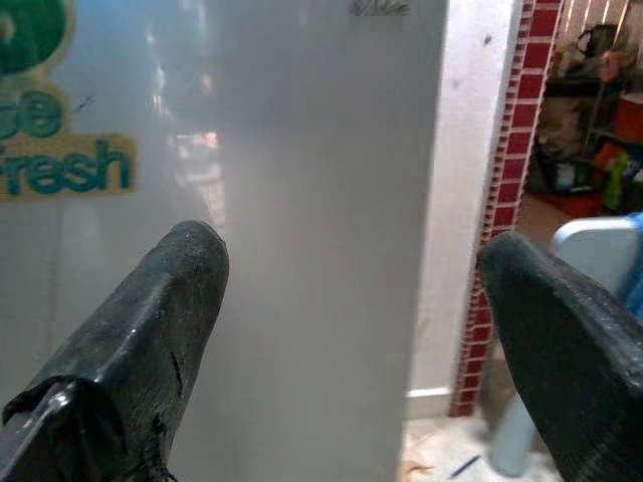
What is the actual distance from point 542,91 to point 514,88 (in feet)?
0.163

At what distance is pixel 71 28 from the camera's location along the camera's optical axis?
0.254 metres

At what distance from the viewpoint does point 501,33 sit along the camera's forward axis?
754 mm

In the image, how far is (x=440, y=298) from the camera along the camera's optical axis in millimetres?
930

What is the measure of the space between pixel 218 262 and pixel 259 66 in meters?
0.238

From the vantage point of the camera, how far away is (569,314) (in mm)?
68

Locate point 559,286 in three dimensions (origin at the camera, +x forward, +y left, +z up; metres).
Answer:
(0.072, -0.044, -0.009)

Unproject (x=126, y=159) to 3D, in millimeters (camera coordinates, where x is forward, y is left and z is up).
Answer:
(291, 141, 56)

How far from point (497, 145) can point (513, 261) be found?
2.660 feet

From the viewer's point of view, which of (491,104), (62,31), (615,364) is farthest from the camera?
(491,104)

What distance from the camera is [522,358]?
82mm

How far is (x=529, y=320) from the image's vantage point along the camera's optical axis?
0.262 ft

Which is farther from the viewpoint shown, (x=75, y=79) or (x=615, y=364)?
(x=75, y=79)

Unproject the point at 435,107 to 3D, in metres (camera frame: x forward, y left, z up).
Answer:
(0.327, -0.095, 0.104)

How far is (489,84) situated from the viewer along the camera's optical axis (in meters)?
0.784

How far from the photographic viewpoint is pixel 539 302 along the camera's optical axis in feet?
0.252

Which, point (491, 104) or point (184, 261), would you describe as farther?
point (491, 104)

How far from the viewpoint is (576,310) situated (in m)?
0.067

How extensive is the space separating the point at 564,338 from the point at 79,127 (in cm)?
30.9

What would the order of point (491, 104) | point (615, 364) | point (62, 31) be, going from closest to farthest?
point (615, 364)
point (62, 31)
point (491, 104)

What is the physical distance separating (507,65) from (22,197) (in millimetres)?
803

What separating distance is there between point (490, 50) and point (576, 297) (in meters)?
0.838

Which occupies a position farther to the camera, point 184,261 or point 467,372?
point 467,372
